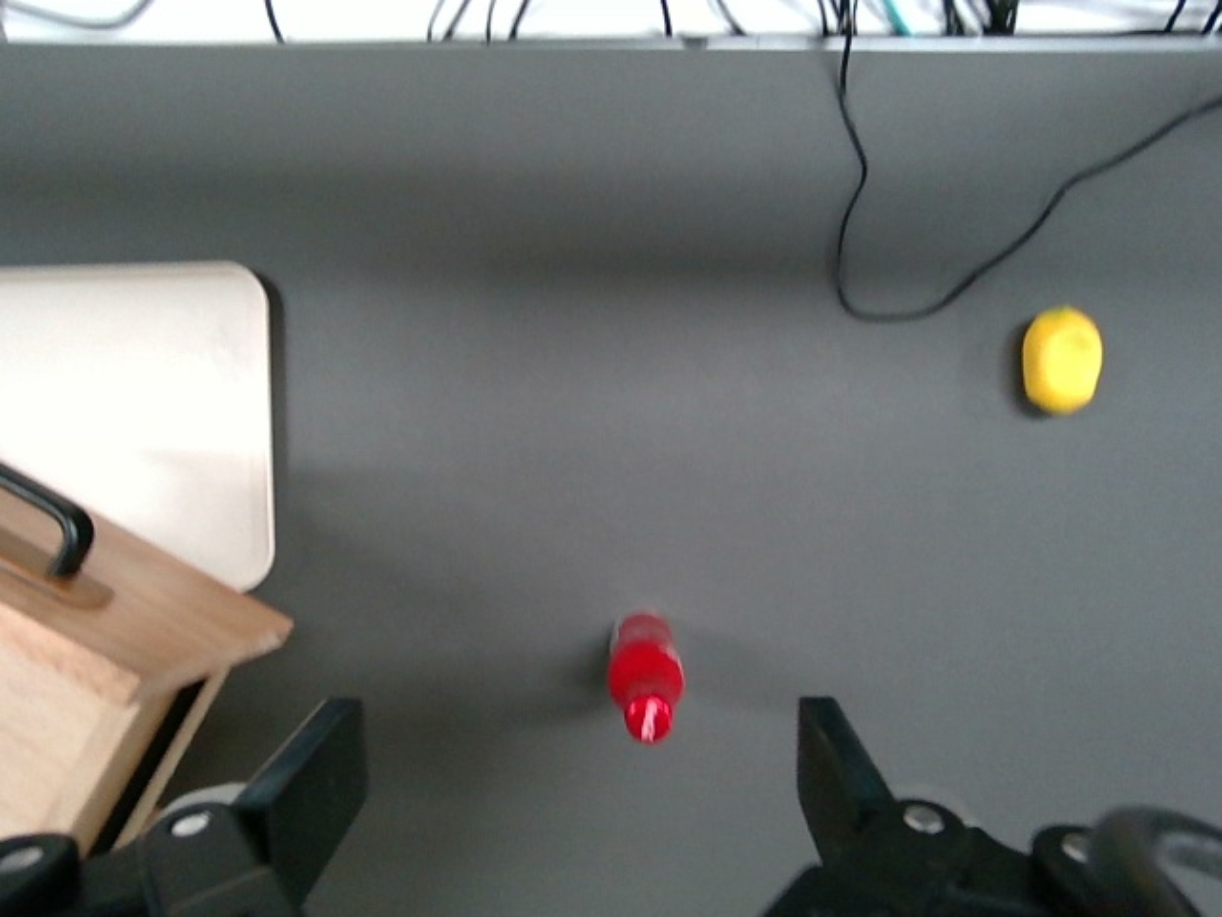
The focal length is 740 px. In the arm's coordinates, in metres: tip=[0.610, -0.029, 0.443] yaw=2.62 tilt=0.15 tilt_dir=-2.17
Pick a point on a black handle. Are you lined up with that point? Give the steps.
Black handle: at (73, 520)
Spot straight below the gripper: (607, 533)
Offset right in the image ≈ -0.248 m
Offset up in the image ≈ 0.033 m
Image right, in the arm's axes = (cos(yaw), sin(yaw)) = (cos(2.62), sin(2.62)) = (-0.867, 0.498)
Image up, in the arm's axes = (-sin(yaw), cos(yaw)) = (-0.498, -0.867)
Move = offset right × image right + offset up × image up = -0.248 × (-0.867, 0.498) + 0.033 × (-0.498, -0.867) = (0.199, -0.152) m
Goal = tip + move = (0.610, -0.029) + (0.199, -0.152) = (0.809, -0.181) m
Distance to move = √(0.199² + (-0.152)²) = 0.250 m
Lined up (within 0.02 m)? 0.250 ≥ 0.02, so no
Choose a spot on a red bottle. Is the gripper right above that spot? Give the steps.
Red bottle: at (646, 669)
Spot straight below the gripper: (607, 533)
Offset right in the image ≈ 0.026 m
Offset up in the image ≈ -0.077 m
Image right, in the arm's axes = (cos(yaw), sin(yaw)) = (cos(2.62), sin(2.62)) = (-0.867, 0.498)
Image up, in the arm's axes = (-sin(yaw), cos(yaw)) = (-0.498, -0.867)
Move = offset right × image right + offset up × image up = 0.026 × (-0.867, 0.498) + (-0.077) × (-0.498, -0.867) = (0.016, 0.080) m
Goal = tip + move = (0.610, -0.029) + (0.016, 0.080) = (0.626, 0.051) m
Distance to move = √(0.016² + 0.080²) = 0.082 m
Lined up (within 0.02 m)? 0.082 ≥ 0.02, so no
